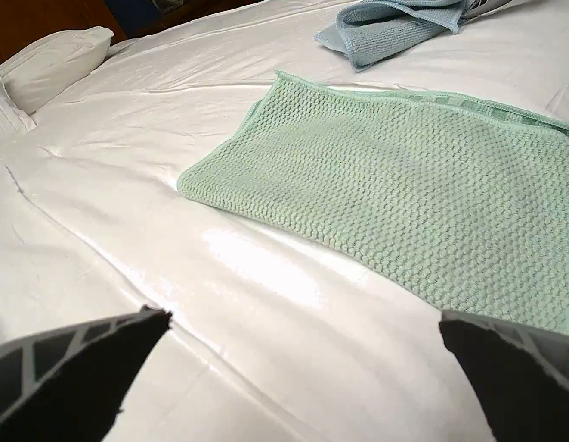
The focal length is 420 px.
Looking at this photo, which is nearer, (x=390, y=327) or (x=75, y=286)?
(x=390, y=327)

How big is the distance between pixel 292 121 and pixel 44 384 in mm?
297

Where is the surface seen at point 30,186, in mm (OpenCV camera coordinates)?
(-344, -44, 548)

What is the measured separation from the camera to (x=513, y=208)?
0.210 meters

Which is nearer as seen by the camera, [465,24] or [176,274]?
[176,274]

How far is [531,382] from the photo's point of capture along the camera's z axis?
74 mm

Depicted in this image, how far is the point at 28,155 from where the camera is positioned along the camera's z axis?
0.726m

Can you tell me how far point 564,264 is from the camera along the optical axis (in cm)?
18.7

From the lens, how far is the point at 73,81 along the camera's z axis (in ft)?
4.091

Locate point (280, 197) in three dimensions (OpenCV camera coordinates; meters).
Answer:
(-0.002, -0.014, 0.261)

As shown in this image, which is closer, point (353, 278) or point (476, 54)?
point (353, 278)

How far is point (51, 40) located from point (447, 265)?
1.485 meters

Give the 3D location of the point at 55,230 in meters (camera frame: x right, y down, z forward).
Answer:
(-0.216, 0.010, 0.387)

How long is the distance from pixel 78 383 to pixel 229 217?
203mm

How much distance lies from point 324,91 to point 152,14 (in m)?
1.998

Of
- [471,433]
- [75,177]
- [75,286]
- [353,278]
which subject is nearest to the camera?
[471,433]

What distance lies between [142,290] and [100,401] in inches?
7.16

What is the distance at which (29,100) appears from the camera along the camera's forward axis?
1.182m

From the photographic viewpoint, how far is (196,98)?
1.641 ft

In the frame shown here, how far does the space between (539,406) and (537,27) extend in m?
0.343

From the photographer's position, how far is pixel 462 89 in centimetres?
28.3

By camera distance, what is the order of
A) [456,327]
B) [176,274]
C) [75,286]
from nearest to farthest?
[456,327], [176,274], [75,286]

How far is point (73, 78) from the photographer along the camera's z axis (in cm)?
123.8
